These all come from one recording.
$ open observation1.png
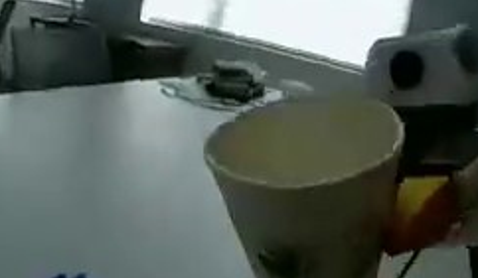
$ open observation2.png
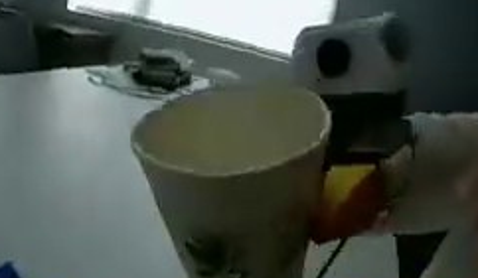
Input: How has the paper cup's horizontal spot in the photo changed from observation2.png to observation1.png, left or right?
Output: right
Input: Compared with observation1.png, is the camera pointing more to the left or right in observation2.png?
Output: right
